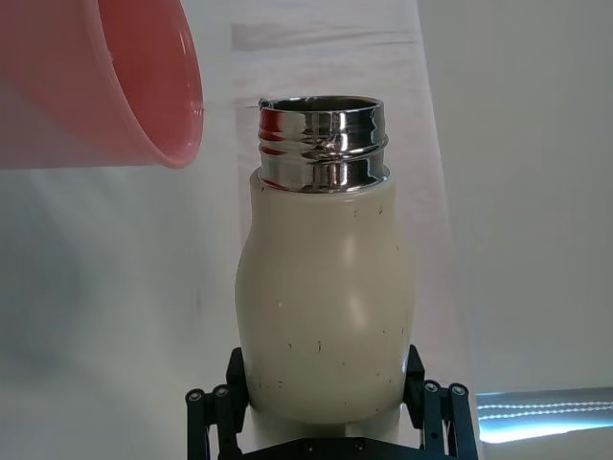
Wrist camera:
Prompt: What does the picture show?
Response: A cream-coloured bottle with an open metal neck is held between black gripper fingers, with a pink container at the upper left.

Prompt: Depth to the point at pixel (91, 80), please. A rough figure will do.
Response: 0.08 m.

Prompt: What distance separates the spot at (363, 396) from the camera? A rough figure will do.
Response: 0.14 m.

Prompt: Which is the closer of the two, the spot at (448, 88) or the thermos at pixel (326, 306)?
Response: The thermos at pixel (326, 306).

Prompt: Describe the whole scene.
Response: A black gripper holds a cream bottle with a shiny, uncovered metal neck. A pink, cup-like container tilts in from the upper left. Behind them are pale surfaces, with a bright bluish strip at the lower right.

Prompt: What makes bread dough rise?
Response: Yeast

Prompt: Which is closer: the spot at (527, 386), the spot at (164, 121)?
Response: The spot at (164, 121).

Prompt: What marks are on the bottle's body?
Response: It has small dark specks that look like chips or scuffs.

